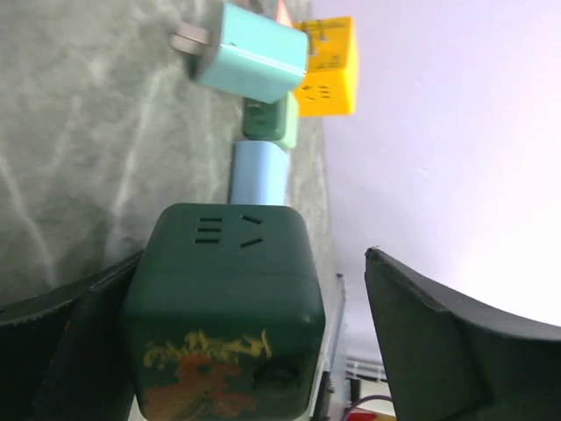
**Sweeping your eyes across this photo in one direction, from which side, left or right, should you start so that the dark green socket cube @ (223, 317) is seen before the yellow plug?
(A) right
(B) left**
(B) left

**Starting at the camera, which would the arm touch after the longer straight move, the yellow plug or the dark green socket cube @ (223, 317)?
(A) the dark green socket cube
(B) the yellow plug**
(B) the yellow plug

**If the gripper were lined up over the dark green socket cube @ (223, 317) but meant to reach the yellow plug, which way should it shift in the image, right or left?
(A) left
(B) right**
(B) right

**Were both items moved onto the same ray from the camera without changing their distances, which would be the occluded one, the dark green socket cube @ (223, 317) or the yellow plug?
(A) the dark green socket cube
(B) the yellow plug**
(B) the yellow plug

